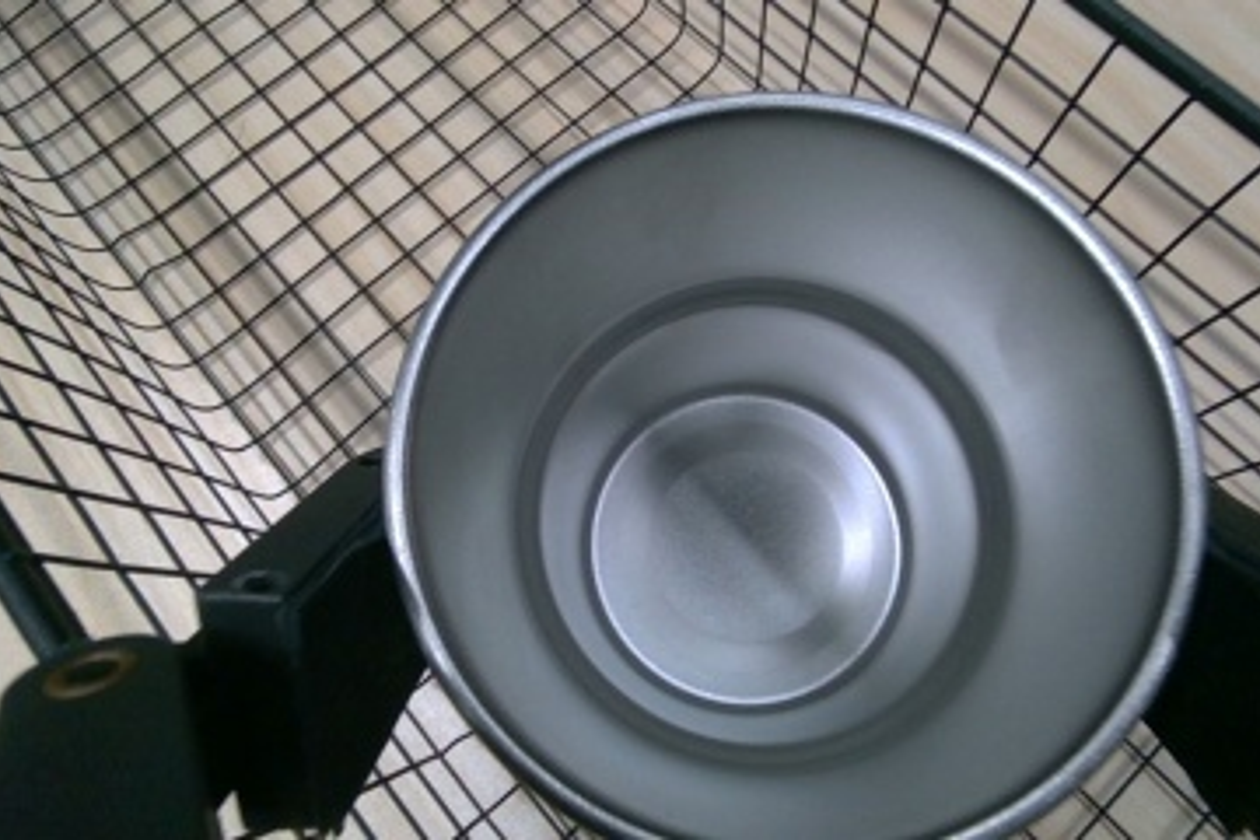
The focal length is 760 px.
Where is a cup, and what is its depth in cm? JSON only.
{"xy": [778, 474], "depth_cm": 11.2}
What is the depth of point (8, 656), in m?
0.156
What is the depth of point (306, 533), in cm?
6.6
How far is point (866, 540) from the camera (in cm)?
10.9
